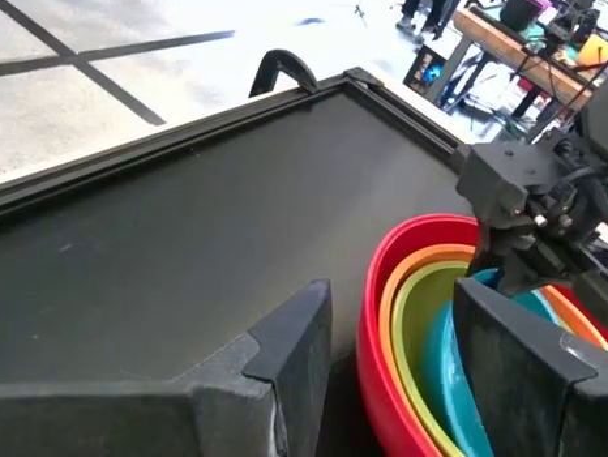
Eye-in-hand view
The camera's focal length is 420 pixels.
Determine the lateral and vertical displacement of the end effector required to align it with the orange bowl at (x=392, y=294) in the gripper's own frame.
0.017 metres to the right and 0.096 metres down
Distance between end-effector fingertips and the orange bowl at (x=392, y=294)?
around 0.202 metres
